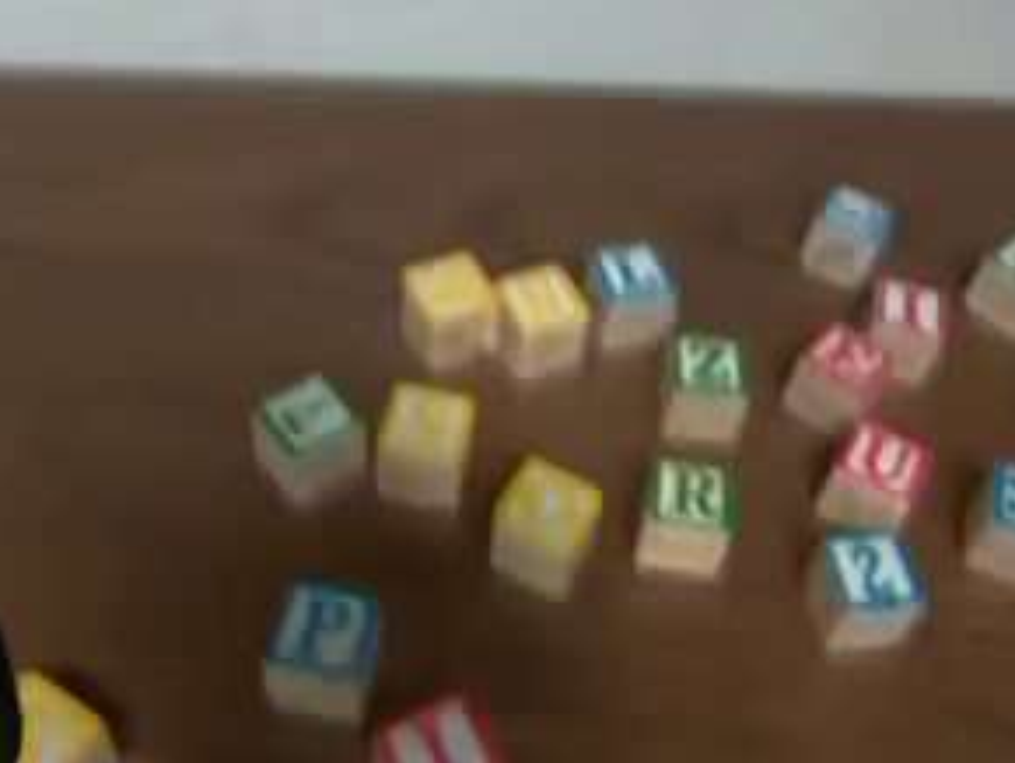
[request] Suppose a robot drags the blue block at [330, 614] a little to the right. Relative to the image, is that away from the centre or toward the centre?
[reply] toward the centre
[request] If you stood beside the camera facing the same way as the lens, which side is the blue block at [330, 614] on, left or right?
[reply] left
